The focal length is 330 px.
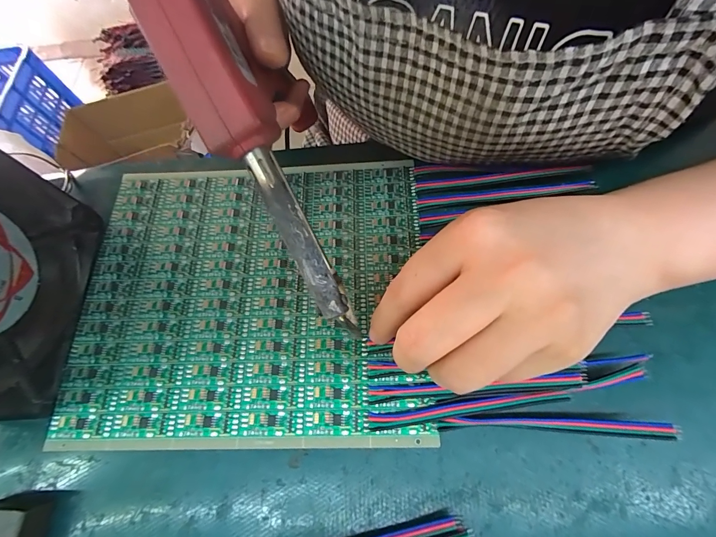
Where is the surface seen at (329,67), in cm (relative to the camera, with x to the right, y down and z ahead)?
(-1.5, -10.7, 17.7)

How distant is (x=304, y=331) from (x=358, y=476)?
0.07 meters

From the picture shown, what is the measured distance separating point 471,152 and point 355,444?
0.515 ft

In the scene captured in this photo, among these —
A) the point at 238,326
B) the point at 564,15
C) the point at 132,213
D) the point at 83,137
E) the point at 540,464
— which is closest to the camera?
the point at 564,15

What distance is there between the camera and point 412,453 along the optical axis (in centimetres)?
15.8

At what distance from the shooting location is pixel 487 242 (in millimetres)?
114

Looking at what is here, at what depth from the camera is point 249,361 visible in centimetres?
17.8

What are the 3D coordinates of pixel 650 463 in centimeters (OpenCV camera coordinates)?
(13.1, 8.7, 14.9)

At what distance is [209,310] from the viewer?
0.621 ft

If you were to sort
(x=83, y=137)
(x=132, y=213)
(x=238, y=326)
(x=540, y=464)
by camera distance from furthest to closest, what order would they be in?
(x=83, y=137), (x=132, y=213), (x=238, y=326), (x=540, y=464)

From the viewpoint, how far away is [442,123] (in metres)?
0.16

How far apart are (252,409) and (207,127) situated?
133 mm

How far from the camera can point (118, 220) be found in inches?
8.35

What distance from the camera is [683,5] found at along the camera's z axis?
4.02 inches

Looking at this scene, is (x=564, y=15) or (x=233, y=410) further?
(x=233, y=410)

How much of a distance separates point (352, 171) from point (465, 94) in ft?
0.29

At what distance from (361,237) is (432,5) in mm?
115

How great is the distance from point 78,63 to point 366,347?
1.97 meters

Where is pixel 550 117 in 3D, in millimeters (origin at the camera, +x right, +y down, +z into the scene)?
(80, -63, 139)

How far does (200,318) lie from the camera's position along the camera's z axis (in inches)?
7.39

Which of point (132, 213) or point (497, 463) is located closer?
point (497, 463)

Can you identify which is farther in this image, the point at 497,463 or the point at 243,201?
the point at 243,201

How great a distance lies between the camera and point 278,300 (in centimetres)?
19.0
